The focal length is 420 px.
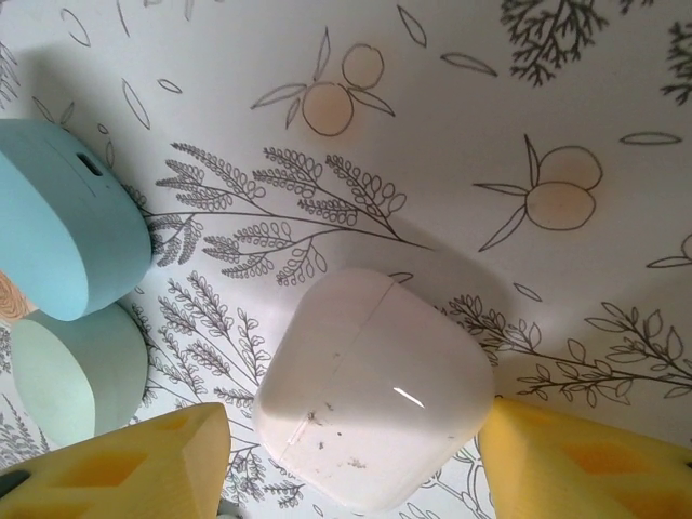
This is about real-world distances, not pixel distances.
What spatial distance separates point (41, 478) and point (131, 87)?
0.291ft

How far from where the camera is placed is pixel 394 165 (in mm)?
84

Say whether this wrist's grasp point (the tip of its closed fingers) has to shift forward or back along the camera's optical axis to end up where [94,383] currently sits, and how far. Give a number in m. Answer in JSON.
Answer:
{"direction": "forward", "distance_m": 0.033}

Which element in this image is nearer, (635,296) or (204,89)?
(635,296)

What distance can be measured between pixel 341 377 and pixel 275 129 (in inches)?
2.16

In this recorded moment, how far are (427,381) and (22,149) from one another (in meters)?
0.11

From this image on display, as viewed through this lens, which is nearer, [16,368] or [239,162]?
[239,162]

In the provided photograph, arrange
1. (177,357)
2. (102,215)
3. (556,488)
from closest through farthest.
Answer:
(556,488)
(102,215)
(177,357)

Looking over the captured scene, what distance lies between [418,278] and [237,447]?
98mm

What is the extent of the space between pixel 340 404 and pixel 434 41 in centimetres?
7.1

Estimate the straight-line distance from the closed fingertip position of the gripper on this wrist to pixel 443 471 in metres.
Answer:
0.03

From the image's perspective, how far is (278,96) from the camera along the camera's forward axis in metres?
0.09

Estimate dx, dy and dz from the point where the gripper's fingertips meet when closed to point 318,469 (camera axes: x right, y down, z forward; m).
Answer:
(-0.008, 0.012, 0.002)

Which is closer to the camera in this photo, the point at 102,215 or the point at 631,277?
the point at 631,277

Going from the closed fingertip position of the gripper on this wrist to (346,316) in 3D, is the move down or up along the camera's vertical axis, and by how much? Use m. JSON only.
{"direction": "up", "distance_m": 0.024}

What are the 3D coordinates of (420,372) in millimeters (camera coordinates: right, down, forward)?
(14, 22, 81)

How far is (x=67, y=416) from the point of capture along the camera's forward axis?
13.8cm

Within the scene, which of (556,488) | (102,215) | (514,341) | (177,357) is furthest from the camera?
(177,357)

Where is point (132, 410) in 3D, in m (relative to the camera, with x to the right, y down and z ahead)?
(-0.076, 0.053, 0.146)

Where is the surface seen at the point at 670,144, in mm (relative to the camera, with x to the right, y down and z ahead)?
(49, -18, 64)

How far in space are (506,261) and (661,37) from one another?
0.04 m

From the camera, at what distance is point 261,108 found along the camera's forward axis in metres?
0.09

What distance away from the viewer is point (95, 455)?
0.230 ft

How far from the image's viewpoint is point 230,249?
112mm

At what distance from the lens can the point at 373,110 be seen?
0.08m

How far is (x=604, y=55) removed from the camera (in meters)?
0.06

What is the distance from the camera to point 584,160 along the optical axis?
0.228ft
